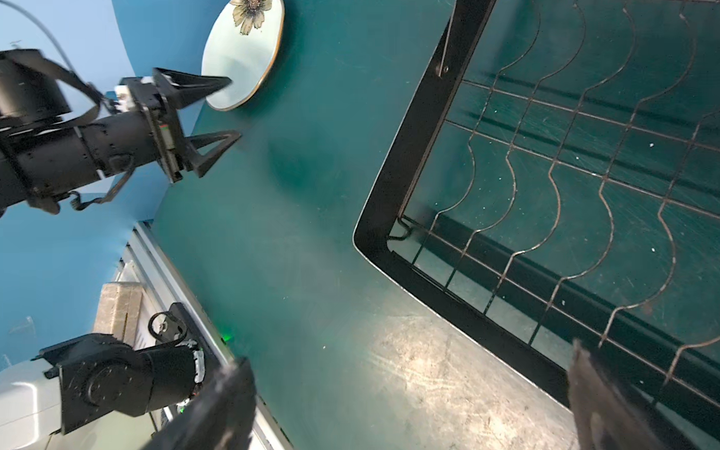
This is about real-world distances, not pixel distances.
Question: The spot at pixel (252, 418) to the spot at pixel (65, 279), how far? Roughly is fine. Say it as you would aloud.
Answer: seventy-three centimetres

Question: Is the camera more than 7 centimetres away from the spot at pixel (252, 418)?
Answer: yes

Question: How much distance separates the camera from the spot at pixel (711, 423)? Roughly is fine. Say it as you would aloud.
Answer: twenty centimetres

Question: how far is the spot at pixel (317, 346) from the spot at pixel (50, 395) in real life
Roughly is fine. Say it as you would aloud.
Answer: twenty-three centimetres

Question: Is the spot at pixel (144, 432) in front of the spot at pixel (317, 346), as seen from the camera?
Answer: no

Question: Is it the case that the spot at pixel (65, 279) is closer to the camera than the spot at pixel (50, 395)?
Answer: no

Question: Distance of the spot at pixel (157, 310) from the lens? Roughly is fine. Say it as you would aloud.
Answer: sixty-one centimetres

